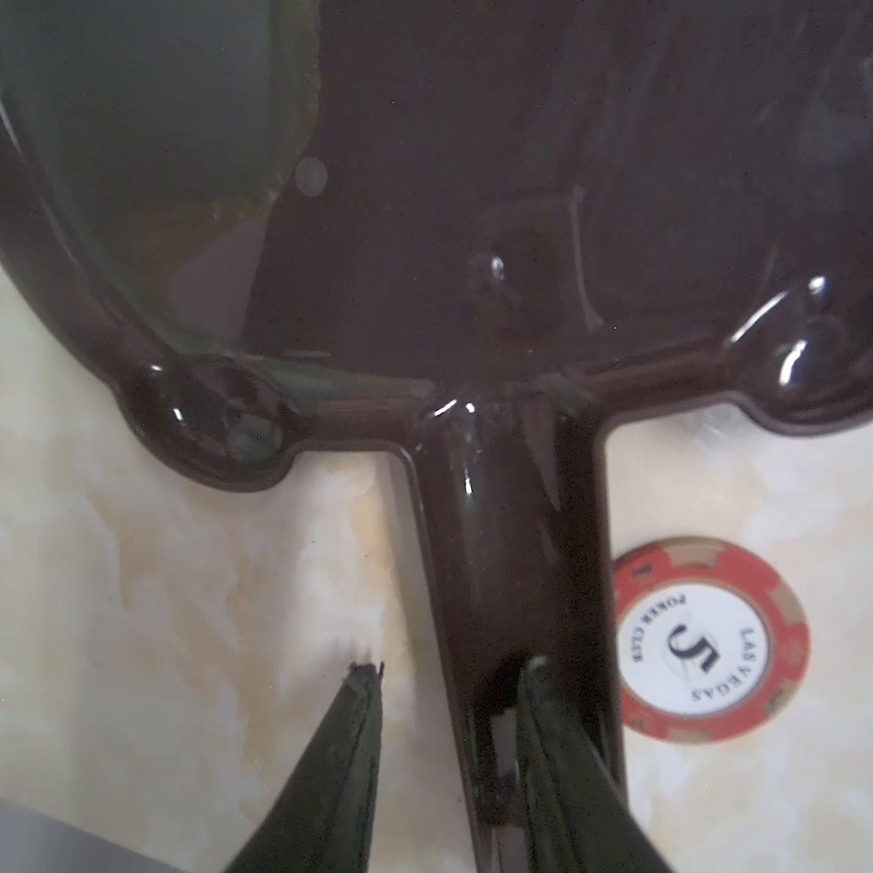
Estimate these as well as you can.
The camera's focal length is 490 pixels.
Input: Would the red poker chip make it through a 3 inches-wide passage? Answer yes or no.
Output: Yes
